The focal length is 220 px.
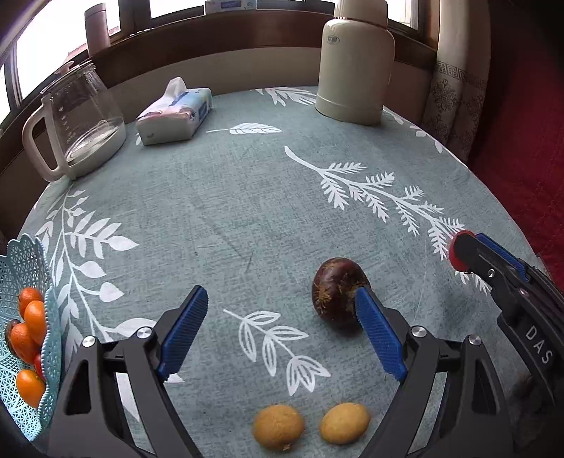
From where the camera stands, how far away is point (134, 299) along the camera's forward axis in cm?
13.3

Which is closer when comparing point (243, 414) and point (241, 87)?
point (243, 414)

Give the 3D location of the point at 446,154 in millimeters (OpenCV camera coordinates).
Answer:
(272, -125, 260)

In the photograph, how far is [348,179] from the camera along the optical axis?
0.214m

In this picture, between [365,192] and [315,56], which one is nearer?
[365,192]

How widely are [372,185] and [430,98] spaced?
823mm

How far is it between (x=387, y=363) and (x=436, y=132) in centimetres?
95.1

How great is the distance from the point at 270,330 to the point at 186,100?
332 mm

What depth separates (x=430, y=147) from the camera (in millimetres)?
270

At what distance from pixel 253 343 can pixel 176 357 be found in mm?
61

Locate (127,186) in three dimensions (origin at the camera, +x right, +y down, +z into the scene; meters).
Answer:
(-0.182, -0.053, 0.210)

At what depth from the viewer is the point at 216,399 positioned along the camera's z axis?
0.096 m

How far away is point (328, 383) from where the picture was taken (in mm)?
104

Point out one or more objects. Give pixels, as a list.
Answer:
- white handle (54, 145)
- light blue plastic basket (25, 268)

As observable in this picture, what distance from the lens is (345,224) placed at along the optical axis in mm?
178

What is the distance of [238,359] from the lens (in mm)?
114

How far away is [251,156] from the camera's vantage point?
0.769 ft
